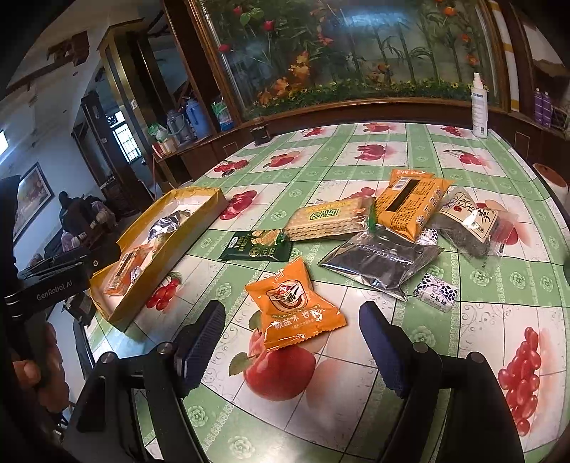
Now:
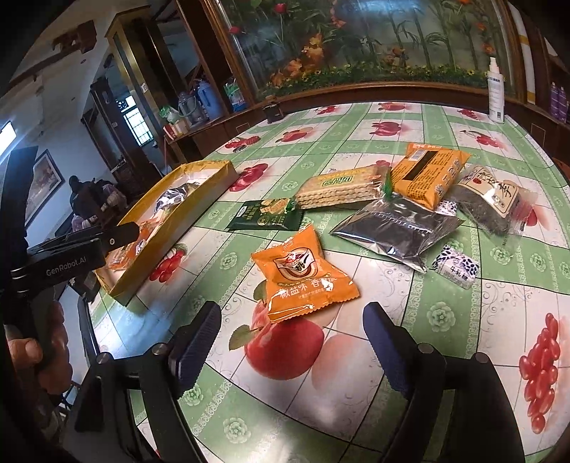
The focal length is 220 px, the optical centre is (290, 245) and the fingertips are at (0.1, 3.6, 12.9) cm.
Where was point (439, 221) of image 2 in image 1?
[420, 252]
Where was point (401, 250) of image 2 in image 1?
[384, 281]
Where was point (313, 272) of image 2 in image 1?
[303, 303]
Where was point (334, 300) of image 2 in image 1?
[323, 330]
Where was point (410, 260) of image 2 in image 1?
[392, 291]
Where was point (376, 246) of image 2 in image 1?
[360, 278]
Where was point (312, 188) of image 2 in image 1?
[301, 221]
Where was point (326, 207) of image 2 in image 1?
[314, 239]
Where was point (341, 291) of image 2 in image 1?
[329, 321]
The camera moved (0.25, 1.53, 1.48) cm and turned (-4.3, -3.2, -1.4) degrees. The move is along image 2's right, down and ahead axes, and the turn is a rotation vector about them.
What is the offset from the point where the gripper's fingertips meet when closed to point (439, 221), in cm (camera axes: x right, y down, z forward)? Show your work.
Same point in image 1: (420, 252)
Lens distortion: too large to triangulate
Depth by eye ≈ 14.2 cm
Right of the camera ≈ 11.6 cm
Down from the camera ≈ -1.9 cm
Offset = (right, down, depth) − fingertips = (11.6, -1.9, 14.2) − (0.1, 3.6, 12.9) = (11.5, -5.5, 1.3) cm
Would closing now pinch that exact spot? no
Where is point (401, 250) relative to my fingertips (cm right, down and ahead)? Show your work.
Same point in image 1: (384, 281)
Lens distortion: too large to triangulate
Depth by eye ≈ 14.3 cm
Right of the camera ≈ 7.9 cm
Down from the camera ≈ 0.3 cm
Offset = (right, down, depth) − fingertips = (7.9, 0.3, 14.3) − (0.1, 3.6, 12.9) = (7.8, -3.3, 1.4) cm
Would closing now pinch that exact spot? no
